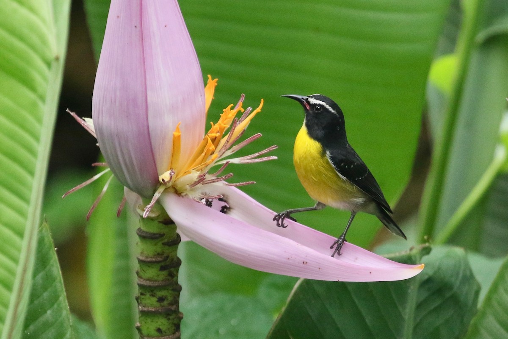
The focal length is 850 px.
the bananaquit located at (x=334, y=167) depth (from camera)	46.2 cm.
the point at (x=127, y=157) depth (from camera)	39.2 cm.
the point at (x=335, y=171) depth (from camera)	46.5 cm.
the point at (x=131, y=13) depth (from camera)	38.3 cm.
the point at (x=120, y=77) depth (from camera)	38.2 cm.
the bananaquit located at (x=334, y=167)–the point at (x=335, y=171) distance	0.4 cm.
